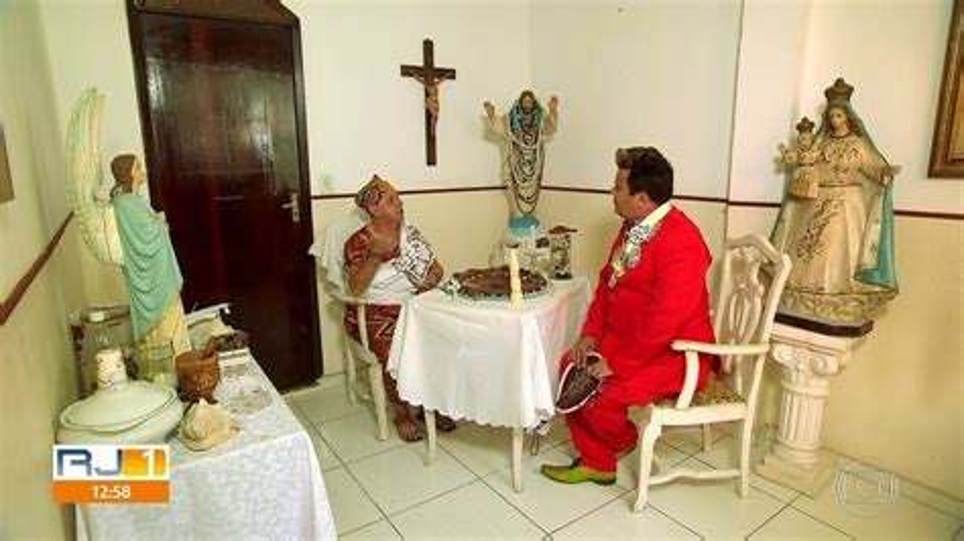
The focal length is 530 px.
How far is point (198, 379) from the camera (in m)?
1.226
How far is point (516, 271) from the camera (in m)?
1.824
